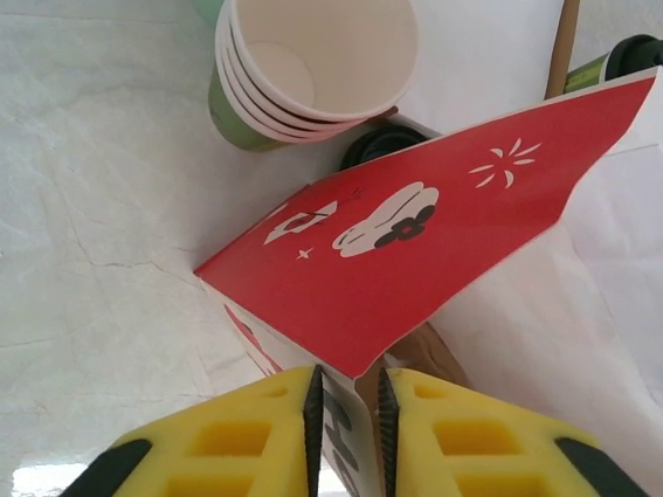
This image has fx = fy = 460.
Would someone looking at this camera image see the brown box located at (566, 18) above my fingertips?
yes
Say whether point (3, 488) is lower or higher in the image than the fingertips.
lower
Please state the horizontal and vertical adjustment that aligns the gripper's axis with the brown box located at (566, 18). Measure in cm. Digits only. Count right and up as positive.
19.7, 5.4
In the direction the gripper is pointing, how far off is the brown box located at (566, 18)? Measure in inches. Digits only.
15.0
